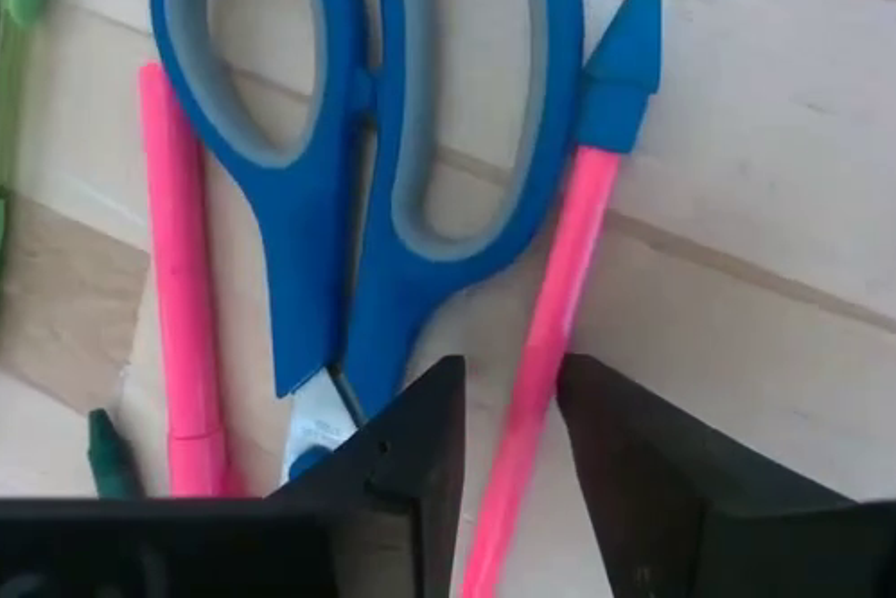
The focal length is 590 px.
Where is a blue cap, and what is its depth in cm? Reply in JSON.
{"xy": [625, 67], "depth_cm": 8.7}
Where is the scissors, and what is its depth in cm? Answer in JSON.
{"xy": [342, 338], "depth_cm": 11.0}
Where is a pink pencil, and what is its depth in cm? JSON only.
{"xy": [198, 446], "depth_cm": 11.8}
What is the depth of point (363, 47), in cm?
9.7
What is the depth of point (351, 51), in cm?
9.4
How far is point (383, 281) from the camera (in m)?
0.101
